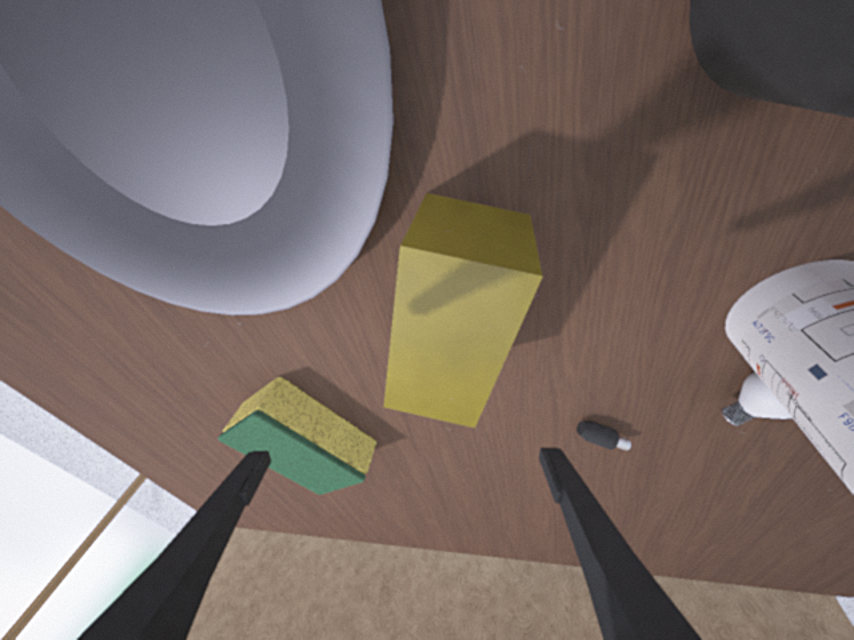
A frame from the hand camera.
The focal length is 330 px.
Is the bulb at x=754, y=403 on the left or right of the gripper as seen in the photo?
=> right
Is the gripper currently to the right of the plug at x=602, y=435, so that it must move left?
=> no
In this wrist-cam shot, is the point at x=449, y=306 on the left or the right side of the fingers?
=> right
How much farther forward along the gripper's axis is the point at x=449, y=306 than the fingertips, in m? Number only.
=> 0.04
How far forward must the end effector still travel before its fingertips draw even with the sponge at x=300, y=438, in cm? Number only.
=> 11
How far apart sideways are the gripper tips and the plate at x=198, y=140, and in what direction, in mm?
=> left 102
